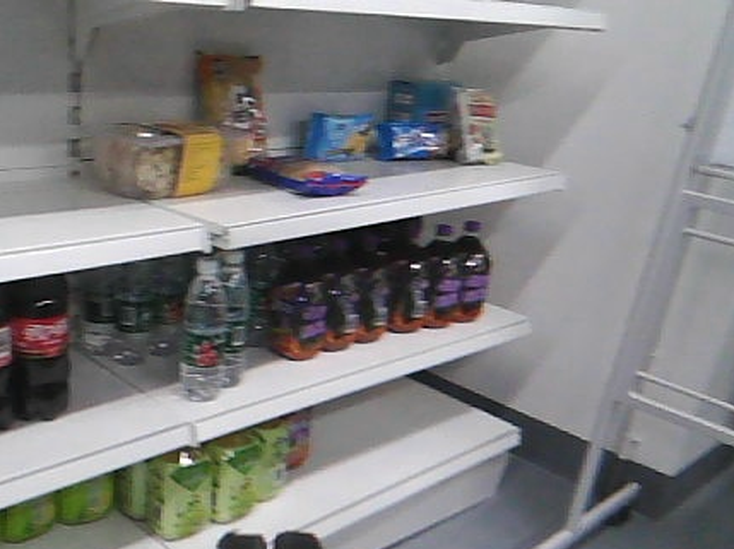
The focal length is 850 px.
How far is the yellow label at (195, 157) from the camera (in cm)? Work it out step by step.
Physical span ≈ 9.9 cm
Edge pixels: (187, 123), (203, 191)
Span in pixels = √((203 - 187)² + (191 - 123)²) = 70 px
Distance = focal length × physical span / span in pixels = 850 × 9.9 / 70 = 120.2 cm
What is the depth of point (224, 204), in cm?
122.7
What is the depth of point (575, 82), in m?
1.795
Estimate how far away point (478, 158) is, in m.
1.687
